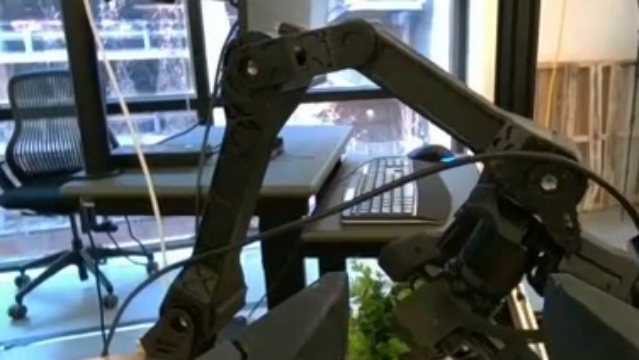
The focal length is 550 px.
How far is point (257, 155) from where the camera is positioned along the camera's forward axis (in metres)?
0.516

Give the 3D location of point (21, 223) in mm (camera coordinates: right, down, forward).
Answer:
(-1515, 227, 3033)

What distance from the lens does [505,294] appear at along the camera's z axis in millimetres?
459

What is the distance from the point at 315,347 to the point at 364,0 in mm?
3452

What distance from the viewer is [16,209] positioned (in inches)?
107.38

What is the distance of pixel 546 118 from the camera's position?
332.2 centimetres

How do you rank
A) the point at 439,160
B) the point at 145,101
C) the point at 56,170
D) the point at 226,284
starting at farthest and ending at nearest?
the point at 145,101 → the point at 56,170 → the point at 439,160 → the point at 226,284

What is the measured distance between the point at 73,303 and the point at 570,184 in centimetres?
267.4

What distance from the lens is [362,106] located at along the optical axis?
341.1 centimetres

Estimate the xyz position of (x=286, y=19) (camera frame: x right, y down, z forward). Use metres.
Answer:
(-0.060, -0.311, 1.096)

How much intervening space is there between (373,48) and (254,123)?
0.413 feet

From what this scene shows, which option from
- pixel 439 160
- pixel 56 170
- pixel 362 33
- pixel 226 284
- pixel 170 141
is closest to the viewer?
pixel 362 33

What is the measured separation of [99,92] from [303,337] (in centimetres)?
107.6

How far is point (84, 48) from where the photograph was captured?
1019mm

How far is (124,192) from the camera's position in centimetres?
100.1

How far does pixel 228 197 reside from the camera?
0.530 metres

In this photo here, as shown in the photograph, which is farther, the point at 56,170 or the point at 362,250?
the point at 56,170

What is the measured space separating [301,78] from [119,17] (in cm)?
298.8

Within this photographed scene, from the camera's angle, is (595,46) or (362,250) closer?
(362,250)

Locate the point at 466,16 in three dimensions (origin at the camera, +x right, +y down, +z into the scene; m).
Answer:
(0.921, -1.025, 3.381)

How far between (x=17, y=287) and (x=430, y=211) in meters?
2.484

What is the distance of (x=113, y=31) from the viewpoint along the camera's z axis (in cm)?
317.2

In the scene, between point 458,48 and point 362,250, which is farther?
point 458,48
